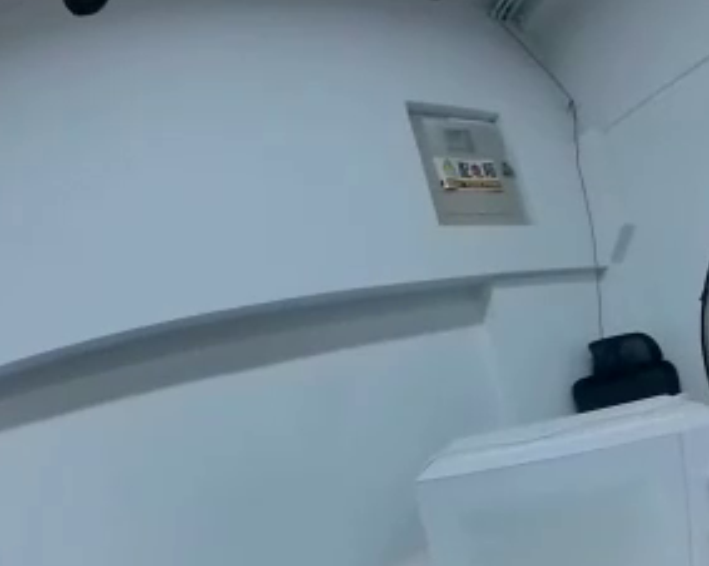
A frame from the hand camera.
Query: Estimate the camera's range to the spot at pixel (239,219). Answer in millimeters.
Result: 1228 mm
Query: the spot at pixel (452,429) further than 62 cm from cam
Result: Yes
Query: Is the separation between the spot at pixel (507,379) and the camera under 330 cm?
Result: Yes
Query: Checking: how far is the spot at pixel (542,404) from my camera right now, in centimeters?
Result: 131.2 cm
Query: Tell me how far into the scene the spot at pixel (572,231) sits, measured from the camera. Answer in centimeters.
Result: 157.8 cm
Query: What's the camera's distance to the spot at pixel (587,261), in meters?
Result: 1.543 m
